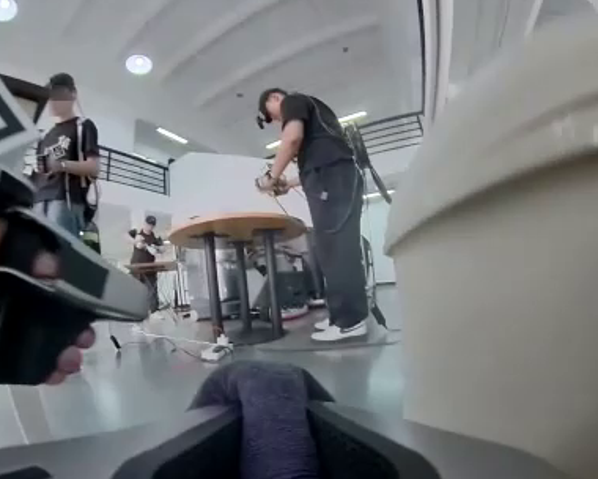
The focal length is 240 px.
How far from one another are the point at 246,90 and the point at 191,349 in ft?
23.689

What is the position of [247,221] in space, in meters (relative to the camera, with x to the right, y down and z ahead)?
(-0.287, -0.107, 1.333)

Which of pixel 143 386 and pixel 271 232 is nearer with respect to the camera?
pixel 143 386

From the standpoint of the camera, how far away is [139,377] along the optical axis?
77.7cm

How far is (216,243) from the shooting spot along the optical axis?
1781mm

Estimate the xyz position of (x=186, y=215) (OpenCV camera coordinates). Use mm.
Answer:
(-2487, -606, 4994)

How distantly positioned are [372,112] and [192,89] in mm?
5509

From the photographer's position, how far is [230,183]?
462.4 cm

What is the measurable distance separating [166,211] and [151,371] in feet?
17.875

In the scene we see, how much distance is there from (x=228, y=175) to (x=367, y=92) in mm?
5087

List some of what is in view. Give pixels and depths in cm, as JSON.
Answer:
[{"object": "cloth", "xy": [269, 434], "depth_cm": 7.1}]

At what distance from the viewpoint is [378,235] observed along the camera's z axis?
19.092ft

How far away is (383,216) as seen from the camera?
229.22 inches

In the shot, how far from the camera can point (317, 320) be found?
194.3 cm

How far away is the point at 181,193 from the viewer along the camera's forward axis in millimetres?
5194

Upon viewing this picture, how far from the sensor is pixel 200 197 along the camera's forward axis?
4882mm

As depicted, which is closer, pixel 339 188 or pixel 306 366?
pixel 306 366
